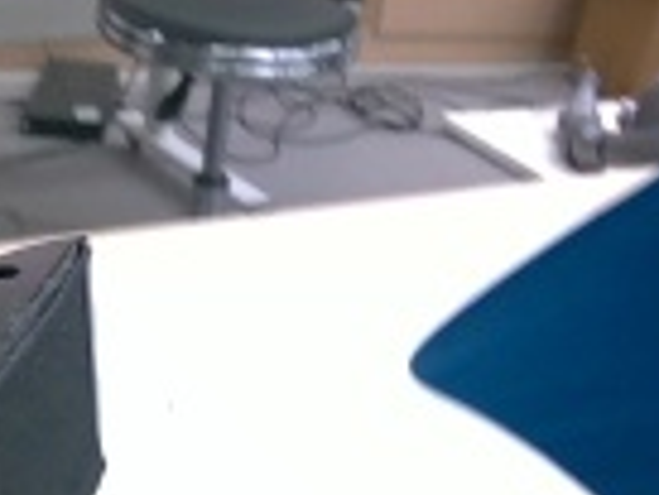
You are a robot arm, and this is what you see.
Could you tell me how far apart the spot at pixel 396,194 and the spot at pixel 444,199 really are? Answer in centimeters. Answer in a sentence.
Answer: I get 165.3 centimetres.
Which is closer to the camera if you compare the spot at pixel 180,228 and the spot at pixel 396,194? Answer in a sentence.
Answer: Pretty sure it's the spot at pixel 180,228.
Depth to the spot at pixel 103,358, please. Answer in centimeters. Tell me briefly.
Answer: 41.0 centimetres.
